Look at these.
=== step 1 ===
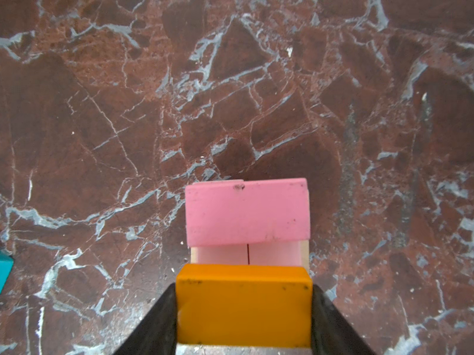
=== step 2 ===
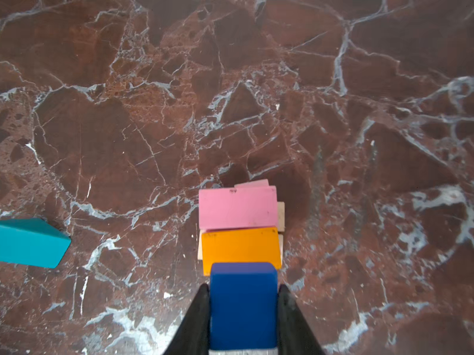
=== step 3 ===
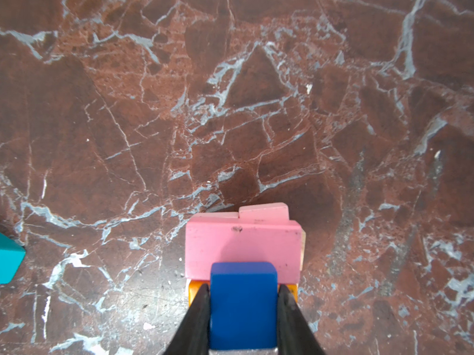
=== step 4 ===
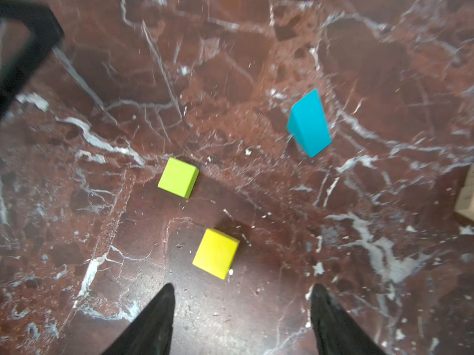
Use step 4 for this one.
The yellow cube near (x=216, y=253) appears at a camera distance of 170 millimeters.
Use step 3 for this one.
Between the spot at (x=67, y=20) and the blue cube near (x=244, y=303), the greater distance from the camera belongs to the spot at (x=67, y=20).
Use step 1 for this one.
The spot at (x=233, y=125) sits 145 millimeters from the camera.
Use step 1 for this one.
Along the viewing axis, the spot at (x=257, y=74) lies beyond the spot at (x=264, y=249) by 42 millimeters.
